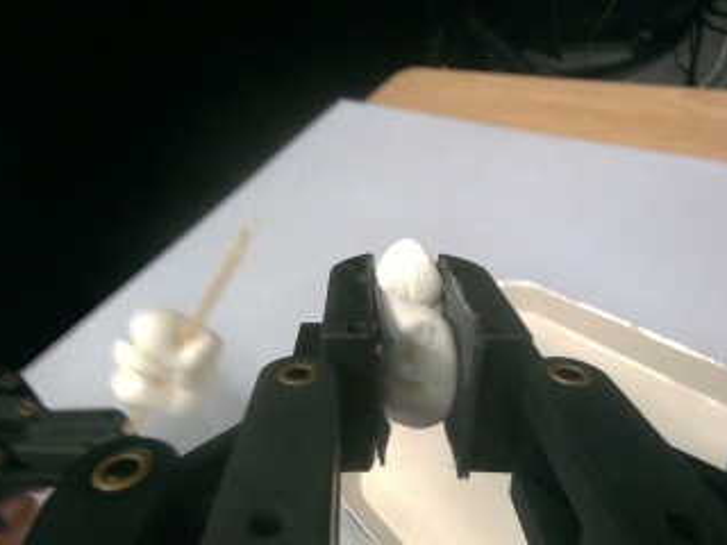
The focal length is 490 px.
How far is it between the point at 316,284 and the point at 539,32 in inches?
51.25

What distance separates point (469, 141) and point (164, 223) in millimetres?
692

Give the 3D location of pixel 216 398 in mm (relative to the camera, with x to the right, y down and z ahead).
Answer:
(-99, 85, 331)

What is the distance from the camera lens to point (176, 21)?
85.4cm

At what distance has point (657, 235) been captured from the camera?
277mm

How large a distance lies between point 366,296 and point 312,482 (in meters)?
0.042

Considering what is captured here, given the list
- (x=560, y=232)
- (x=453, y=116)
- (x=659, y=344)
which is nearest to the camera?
(x=659, y=344)

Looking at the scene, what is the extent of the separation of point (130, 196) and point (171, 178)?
8.0cm

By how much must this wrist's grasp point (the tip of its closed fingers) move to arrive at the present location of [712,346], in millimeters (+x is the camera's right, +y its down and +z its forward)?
(153, 25, 114)

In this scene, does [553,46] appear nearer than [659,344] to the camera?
No

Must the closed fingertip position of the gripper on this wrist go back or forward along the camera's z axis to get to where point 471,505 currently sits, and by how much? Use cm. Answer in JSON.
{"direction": "forward", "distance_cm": 10.9}

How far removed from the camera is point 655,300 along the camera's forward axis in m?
0.253

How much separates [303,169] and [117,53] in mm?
543

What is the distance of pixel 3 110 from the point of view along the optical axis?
748mm

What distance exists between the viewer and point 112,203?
0.862 metres

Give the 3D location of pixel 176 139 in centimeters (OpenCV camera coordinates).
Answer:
(-34.5, -24.5, 89.9)

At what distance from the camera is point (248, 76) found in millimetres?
962

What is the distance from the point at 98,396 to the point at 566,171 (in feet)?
1.277

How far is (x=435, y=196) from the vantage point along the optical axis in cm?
37.7

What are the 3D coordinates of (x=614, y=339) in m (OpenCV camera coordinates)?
(0.120, 0.032, 0.238)

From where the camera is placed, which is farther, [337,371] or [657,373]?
[657,373]

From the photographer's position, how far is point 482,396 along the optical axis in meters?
0.078

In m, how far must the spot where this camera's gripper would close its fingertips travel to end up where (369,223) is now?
0.280

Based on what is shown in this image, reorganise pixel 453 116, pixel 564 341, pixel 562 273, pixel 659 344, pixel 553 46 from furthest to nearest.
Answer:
pixel 553 46
pixel 453 116
pixel 562 273
pixel 564 341
pixel 659 344

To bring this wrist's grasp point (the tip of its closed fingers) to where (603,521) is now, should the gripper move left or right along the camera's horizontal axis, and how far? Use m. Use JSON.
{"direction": "right", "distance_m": 0.018}

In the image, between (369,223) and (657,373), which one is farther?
(369,223)

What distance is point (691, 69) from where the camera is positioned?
1290 mm
